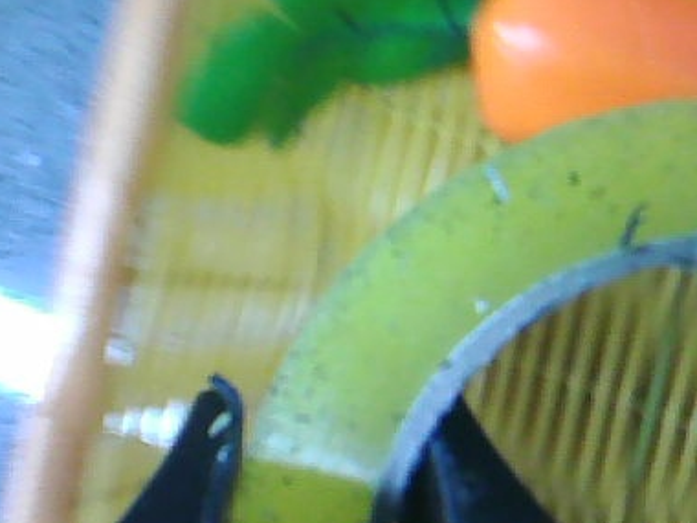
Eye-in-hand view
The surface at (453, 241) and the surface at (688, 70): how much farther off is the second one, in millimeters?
84 mm
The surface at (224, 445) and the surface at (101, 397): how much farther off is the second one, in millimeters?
63 mm
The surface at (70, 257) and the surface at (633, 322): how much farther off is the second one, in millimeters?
52 mm
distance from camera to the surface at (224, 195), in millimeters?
176 mm
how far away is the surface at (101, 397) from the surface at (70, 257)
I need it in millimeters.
26 mm
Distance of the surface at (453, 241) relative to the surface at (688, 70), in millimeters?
105 mm
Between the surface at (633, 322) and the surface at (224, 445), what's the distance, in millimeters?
135 mm
